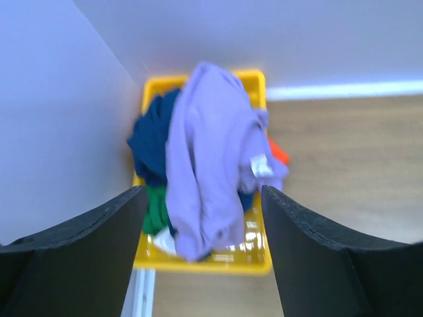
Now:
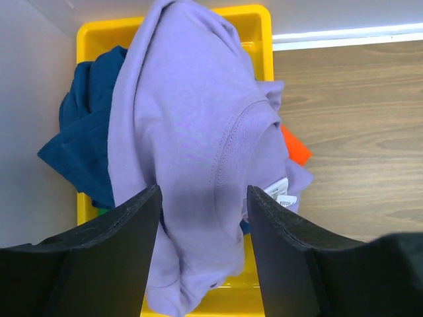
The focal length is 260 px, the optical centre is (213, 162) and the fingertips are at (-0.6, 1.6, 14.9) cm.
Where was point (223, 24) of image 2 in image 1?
[235, 79]
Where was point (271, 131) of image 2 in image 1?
[256, 130]
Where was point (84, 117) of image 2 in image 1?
[156, 120]
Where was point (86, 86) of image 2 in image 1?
[159, 106]
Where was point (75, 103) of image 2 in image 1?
[151, 115]
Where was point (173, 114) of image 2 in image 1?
[204, 116]
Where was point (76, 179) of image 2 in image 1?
[143, 156]
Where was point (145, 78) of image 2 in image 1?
[191, 101]
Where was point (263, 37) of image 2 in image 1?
[260, 90]
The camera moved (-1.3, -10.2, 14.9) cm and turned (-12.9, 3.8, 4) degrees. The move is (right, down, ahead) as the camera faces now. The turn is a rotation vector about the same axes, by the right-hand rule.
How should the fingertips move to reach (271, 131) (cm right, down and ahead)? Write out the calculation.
Same point in image 1: (256, 130)
Lens distortion: small
Corrected for the turn = (256, 130) rotated by (12.9, -3.8, -4) degrees = (236, 66)
Parallax in y = 66 - 131 = -65 px
Pixels from centre = 66 - 162 = -96 px
Depth = (focal length · move down - pixels from centre · move ahead) / parallax = (260 · (-10.2) - (-96) · 14.9) / (-65) = (-2652 - (-1430.4)) / (-65) = -1221.6 / (-65) = 18.8 cm
Right of the camera = (x - centre x) · depth / focal length = (271 - 213) · 18.8 / 260 = 4.2 cm
Down from the camera = (y - centre y) · depth / focal length = (131 - 162) · 18.8 / 260 = -2.2 cm
From the fingertips = (right, down, depth) - fingertips = (4.2, -2.2, 18.8) - (-0.6, 1.6, 14.9) = (4.8, -3.8, 3.9) cm
Between the fingers? no
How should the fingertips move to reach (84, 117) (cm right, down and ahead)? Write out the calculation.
Same point in image 1: (156, 120)
Lens distortion: small
Corrected for the turn = (156, 120) rotated by (12.9, -3.8, -4) degrees = (128, 60)
Parallax in y = 60 - 117 = -57 px
Pixels from centre = 60 - 162 = -102 px
Depth = (focal length · move down - pixels from centre · move ahead) / parallax = (260 · (-10.2) - (-102) · 14.9) / (-57) = (-2652 - (-1519.8)) / (-57) = -1132.2 / (-57) = 19.9 cm
Right of the camera = (x - centre x) · depth / focal length = (84 - 213) · 19.9 / 260 = -9.9 cm
Down from the camera = (y - centre y) · depth / focal length = (117 - 162) · 19.9 / 260 = -3.4 cm
From the fingertips = (right, down, depth) - fingertips = (-9.9, -3.4, 19.9) - (-0.6, 1.6, 14.9) = (-9.3, -5.0, 5.0) cm
Between the fingers? no
